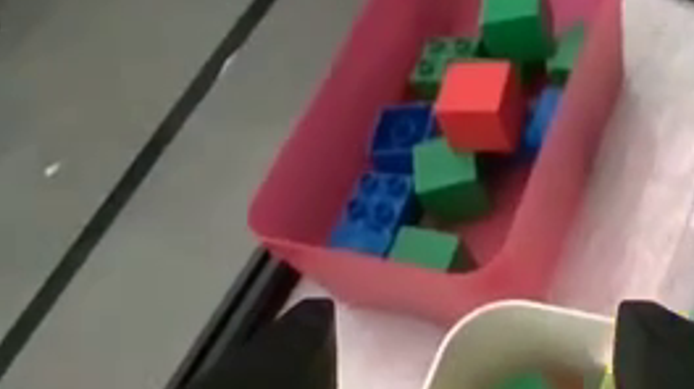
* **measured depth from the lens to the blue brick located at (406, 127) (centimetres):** 43.7
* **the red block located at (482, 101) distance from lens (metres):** 0.377
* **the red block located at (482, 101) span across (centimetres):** 4.0
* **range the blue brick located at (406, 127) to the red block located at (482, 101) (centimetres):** 6.8
